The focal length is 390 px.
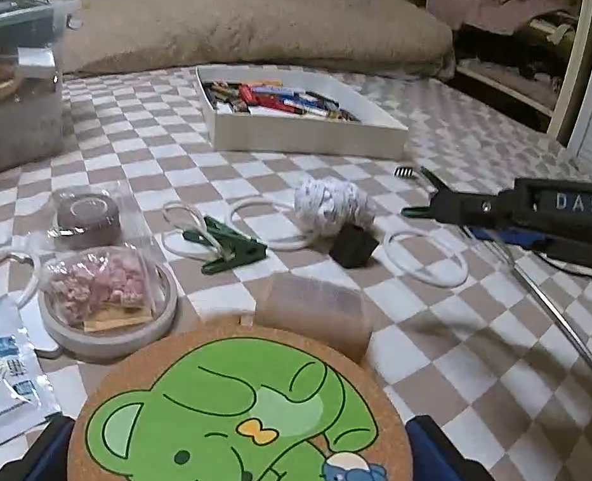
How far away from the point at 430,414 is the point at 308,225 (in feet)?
0.549

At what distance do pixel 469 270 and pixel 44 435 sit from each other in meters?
0.345

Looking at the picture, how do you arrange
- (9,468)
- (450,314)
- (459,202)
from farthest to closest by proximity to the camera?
1. (450,314)
2. (459,202)
3. (9,468)

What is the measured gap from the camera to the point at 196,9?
0.828m

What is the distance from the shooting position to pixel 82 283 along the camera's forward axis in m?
0.205

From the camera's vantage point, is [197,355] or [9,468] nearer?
[9,468]

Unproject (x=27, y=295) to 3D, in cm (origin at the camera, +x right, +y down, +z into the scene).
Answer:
(-17.4, 3.0, 20.9)

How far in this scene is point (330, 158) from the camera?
50.0 cm

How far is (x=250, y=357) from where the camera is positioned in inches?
4.35

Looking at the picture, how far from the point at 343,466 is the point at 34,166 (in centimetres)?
46.4

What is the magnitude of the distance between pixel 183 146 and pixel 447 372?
0.384 meters

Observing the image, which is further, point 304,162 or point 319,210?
point 304,162

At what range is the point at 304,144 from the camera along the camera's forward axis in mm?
491

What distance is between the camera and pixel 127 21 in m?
0.777

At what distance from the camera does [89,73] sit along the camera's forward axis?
2.474ft

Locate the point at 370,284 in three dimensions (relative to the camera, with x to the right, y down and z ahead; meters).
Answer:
(0.056, 0.032, 0.289)

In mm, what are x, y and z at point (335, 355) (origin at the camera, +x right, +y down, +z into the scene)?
(13, 35, 117)

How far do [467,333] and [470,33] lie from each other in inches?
52.19

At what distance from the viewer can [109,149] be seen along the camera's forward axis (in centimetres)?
43.2

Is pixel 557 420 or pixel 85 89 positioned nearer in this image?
pixel 557 420

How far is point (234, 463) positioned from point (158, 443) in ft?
0.063

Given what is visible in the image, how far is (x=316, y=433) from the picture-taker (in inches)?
3.55

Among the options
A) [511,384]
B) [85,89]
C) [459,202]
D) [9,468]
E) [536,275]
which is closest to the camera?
[9,468]
